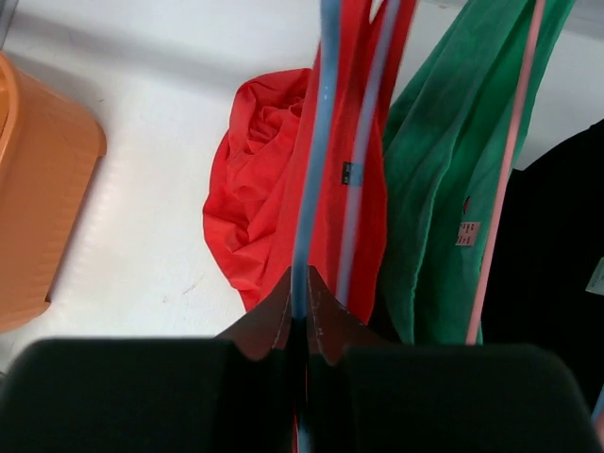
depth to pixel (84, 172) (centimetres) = 51.6
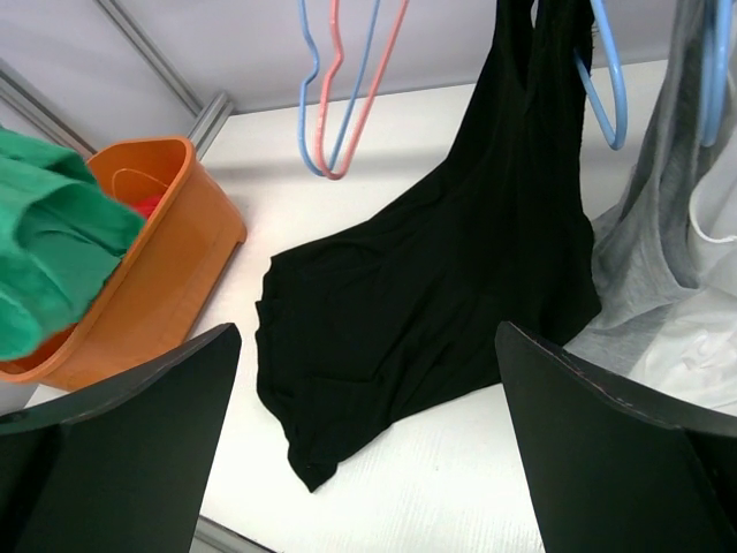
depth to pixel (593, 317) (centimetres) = 37.8
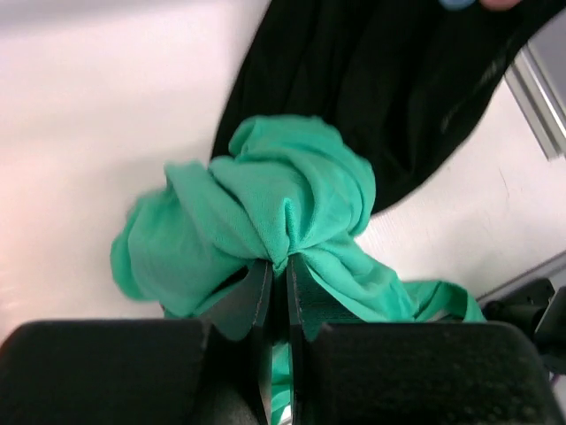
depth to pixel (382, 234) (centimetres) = 45.6
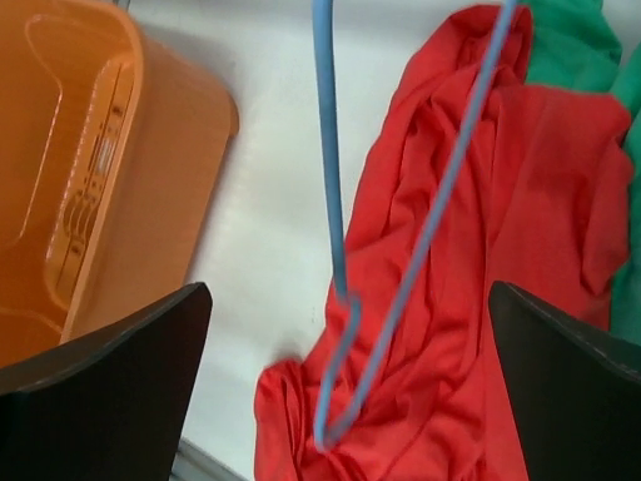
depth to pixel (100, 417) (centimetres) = 9.0
